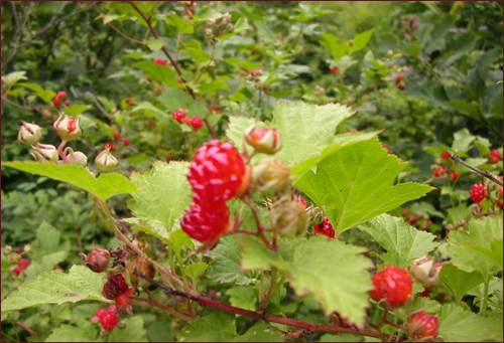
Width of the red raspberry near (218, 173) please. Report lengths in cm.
about 1.3 cm
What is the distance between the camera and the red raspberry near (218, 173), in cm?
about 10.1 cm
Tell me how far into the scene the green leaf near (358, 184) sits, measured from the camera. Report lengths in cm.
about 14.3 cm
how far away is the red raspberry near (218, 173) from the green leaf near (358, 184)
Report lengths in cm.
about 5.8 cm
